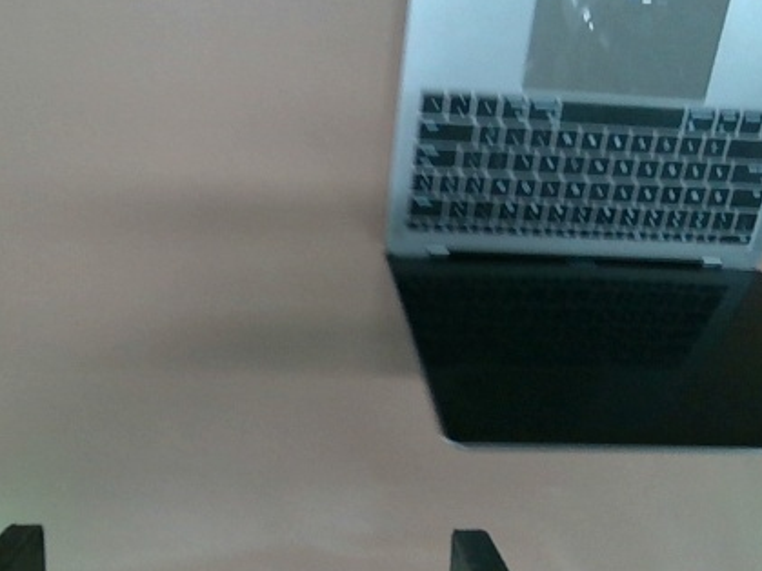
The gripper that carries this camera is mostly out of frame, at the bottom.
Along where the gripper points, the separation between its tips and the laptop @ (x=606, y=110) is 14 in.
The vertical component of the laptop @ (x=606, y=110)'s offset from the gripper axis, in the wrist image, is 6 in up.
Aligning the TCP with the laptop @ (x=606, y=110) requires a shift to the right.
